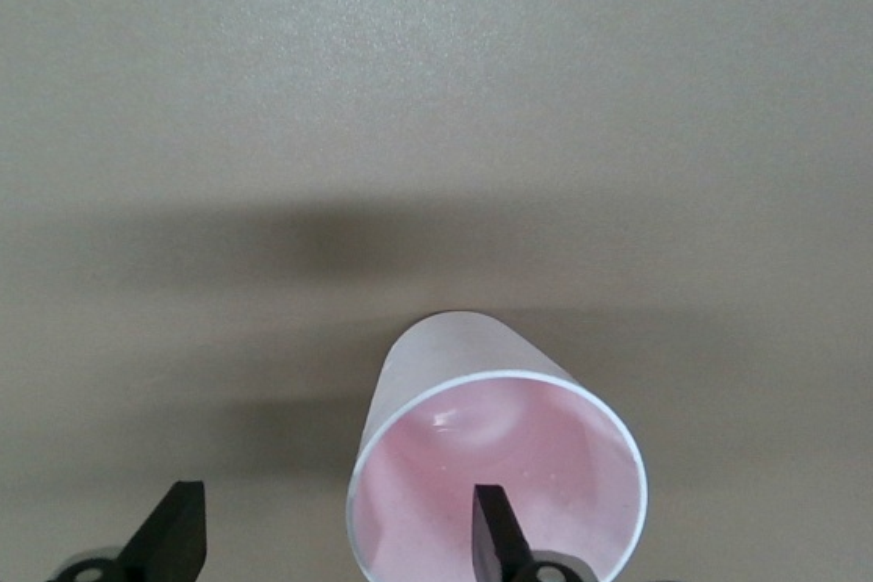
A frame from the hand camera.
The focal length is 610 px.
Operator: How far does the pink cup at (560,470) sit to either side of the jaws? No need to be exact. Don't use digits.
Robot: Seven centimetres to the right.
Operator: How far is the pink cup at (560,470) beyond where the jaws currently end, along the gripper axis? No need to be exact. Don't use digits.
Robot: Three centimetres.
